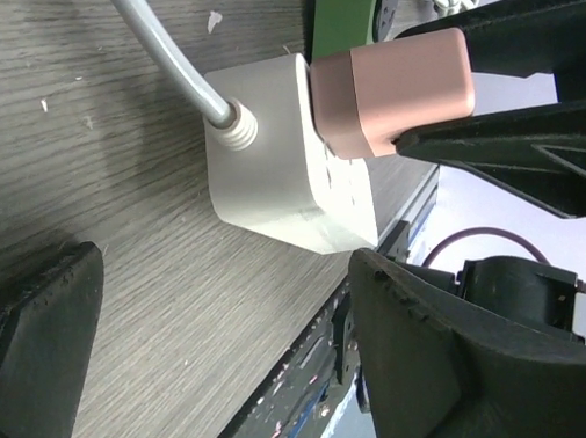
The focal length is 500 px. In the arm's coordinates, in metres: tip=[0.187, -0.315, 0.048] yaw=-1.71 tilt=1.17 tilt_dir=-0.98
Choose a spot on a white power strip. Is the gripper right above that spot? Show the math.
White power strip: pixel (291, 194)
Where the gripper would land: (132, 240)
Gap right in the image ≈ 0.011 m
Gap up in the image ≈ 0.020 m
Image right, in the arm's axes = (cos(yaw), sin(yaw)) = (cos(-1.71), sin(-1.71)) = (-0.139, -0.990)
Image up, in the arm's axes = (-sin(yaw), cos(yaw)) = (0.990, -0.139)
Move = gap right × image right + gap up × image up = 0.011 × (-0.139, -0.990) + 0.020 × (0.990, -0.139) = (0.018, -0.014) m
Goal = tip + move = (0.187, -0.315) + (0.018, -0.014) = (0.205, -0.329) m
Length of the move = √(0.018² + (-0.014)²) = 0.023 m
Lined up (within 0.02 m)? 0.023 ≥ 0.02, so no
